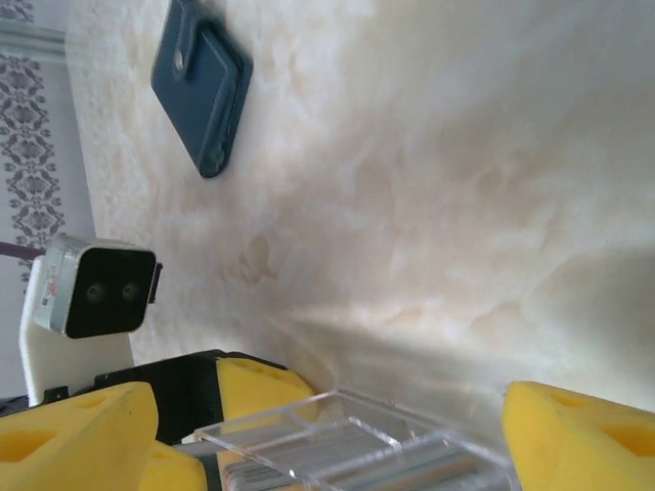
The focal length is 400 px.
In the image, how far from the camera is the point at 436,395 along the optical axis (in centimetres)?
14.7

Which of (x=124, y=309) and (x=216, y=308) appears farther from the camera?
(x=216, y=308)

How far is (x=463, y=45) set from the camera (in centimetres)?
12.2

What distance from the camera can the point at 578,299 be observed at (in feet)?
0.348

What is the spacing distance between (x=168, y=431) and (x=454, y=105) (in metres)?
0.200

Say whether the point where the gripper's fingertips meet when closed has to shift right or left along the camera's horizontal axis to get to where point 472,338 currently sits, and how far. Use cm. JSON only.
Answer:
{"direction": "right", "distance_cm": 4.7}

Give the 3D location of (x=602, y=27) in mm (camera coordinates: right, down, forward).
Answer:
(65, -53, 95)

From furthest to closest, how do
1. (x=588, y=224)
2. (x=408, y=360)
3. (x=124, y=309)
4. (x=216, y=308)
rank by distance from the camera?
(x=216, y=308) > (x=124, y=309) > (x=408, y=360) > (x=588, y=224)

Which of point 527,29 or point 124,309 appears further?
point 124,309

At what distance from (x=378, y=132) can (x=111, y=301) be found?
0.139 m

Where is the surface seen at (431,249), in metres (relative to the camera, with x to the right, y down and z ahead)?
(0.036, 0.000, 0.141)

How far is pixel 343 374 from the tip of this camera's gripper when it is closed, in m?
0.099

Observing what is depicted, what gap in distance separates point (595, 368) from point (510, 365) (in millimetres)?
24

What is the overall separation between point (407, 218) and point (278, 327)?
0.115 metres

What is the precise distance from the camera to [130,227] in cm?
46.8

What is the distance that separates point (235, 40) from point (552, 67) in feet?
0.593

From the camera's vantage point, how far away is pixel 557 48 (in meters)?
0.103

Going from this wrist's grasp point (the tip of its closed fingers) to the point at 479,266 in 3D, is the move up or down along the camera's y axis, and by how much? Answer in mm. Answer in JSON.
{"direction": "up", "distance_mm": 30}

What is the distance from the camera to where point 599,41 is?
0.313ft

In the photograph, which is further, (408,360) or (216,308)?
(216,308)

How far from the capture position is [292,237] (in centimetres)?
20.7

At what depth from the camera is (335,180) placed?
0.578ft

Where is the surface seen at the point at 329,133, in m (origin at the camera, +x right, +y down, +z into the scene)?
(0.001, -0.051, 0.175)

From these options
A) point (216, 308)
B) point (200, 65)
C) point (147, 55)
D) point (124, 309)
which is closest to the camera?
point (124, 309)

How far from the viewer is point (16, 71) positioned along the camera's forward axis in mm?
672

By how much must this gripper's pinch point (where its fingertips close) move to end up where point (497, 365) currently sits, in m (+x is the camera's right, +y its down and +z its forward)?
(0.053, 0.001, 0.034)
